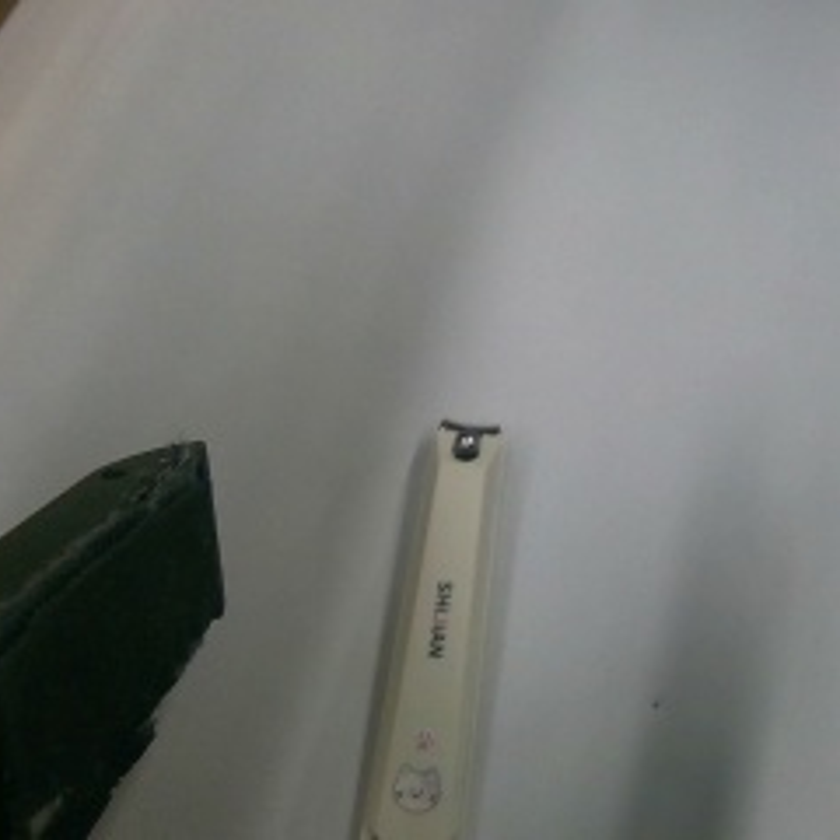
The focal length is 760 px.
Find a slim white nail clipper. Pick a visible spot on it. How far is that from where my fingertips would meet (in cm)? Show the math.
Where the fingertips would meet: at (586, 470), depth: about 11.4 cm
Slim white nail clipper: at (421, 761), depth: about 11.4 cm
Ahead = object depth - fingertip depth = 11.4 - 11.4 = 0.0 cm
Right of the fingertips: about -2.5 cm
Down from the fingertips: about 4.4 cm
Straight-line distance = sqrt(ahead^2 + right^2 + down^2) = sqrt(0.0^2 + (-2.5)^2 + 4.4^2) = 5.1 cm
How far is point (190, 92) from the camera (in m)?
0.173
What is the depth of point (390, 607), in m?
0.132
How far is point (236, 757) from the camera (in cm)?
12.2
